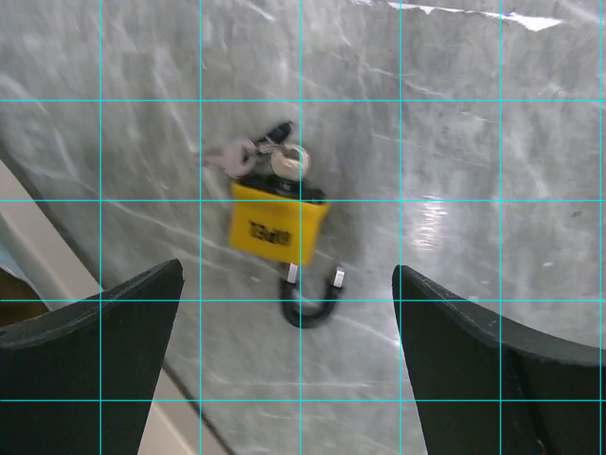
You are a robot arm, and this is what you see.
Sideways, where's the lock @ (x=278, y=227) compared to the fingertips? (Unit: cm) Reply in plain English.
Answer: Measured sideways from the fingers, the position of the lock @ (x=278, y=227) is 0.6 cm to the left.
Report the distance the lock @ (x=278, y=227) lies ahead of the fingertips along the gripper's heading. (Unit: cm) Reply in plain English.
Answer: Ignoring sideways offset, the lock @ (x=278, y=227) is ahead of the fingertips along the approach axis by 3.6 cm.
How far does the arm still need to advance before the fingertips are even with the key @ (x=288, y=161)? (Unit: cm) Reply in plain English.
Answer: Only counting the approach direction, the key @ (x=288, y=161) is forward of the fingertip plane by 6.3 cm.
